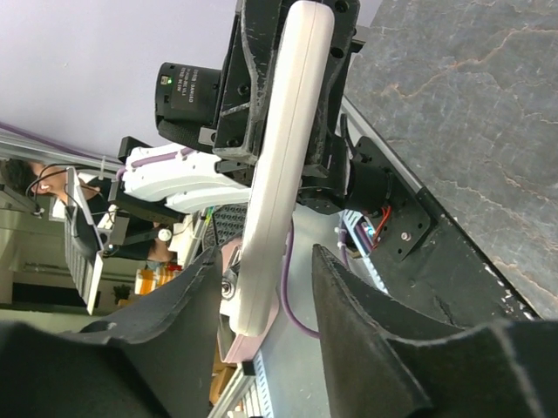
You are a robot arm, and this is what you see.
If you stretched a string from the spot at pixel [377, 119] straight to the spot at pixel [98, 45], how long would it be? Use a full sentence. The spot at pixel [377, 119] and the spot at pixel [98, 45] are 45.3 cm apart.
Depth reading at the spot at pixel [459, 148]? Use a full sentence. The camera is separated from the spot at pixel [459, 148] by 40.3 cm.
Work out how far the spot at pixel [224, 181] is from the spot at pixel [37, 276]. Reply in plain English. Straight-line distance, the spot at pixel [224, 181] to the spot at pixel [37, 276]: 509.4 cm.
